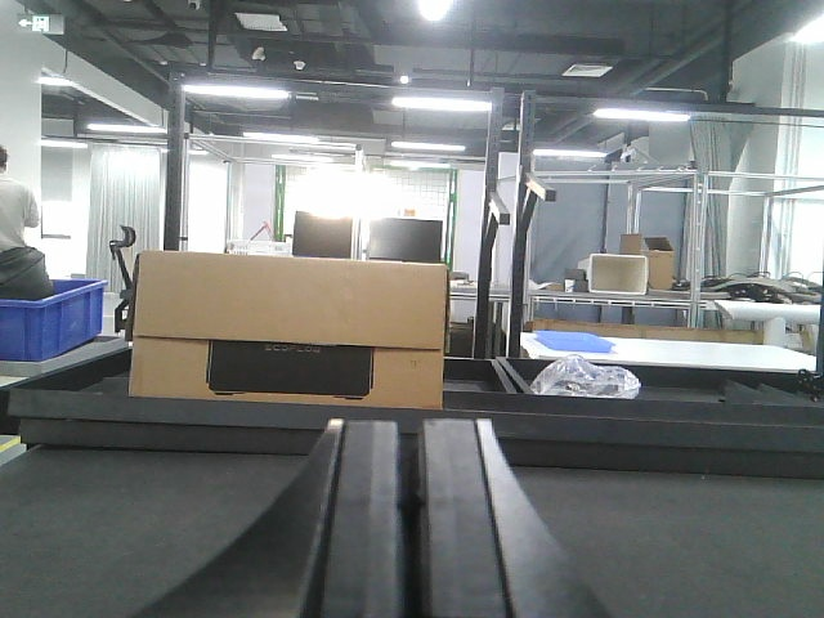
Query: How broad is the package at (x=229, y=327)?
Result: The span of the package at (x=229, y=327) from edge to edge is 0.22m.
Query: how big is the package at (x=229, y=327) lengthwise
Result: The longest measurement of the package at (x=229, y=327) is around 0.46m.
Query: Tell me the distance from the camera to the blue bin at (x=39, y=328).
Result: Relative to the camera, the blue bin at (x=39, y=328) sits at a depth of 1.61m.
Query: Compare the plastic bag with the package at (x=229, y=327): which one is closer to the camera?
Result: Between the plastic bag and the package at (x=229, y=327), the one closer to the camera is the package.
